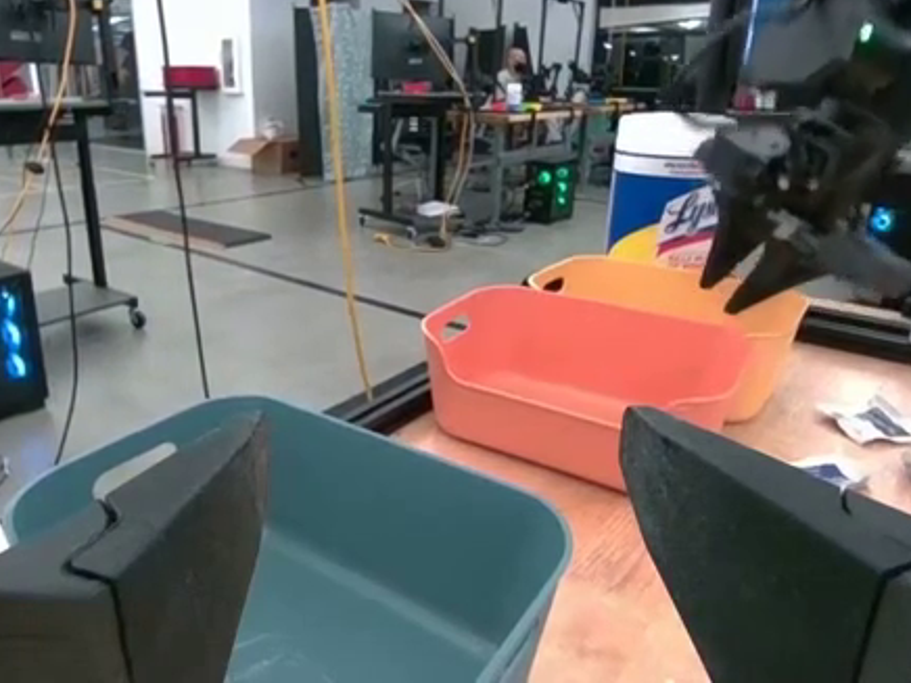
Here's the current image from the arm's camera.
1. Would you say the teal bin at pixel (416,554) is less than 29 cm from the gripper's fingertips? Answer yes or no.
Yes.
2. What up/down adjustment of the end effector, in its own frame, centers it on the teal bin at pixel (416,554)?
15.9 cm down.
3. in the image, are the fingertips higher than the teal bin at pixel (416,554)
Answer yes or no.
Yes.
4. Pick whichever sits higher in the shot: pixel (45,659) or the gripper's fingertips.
The gripper's fingertips.
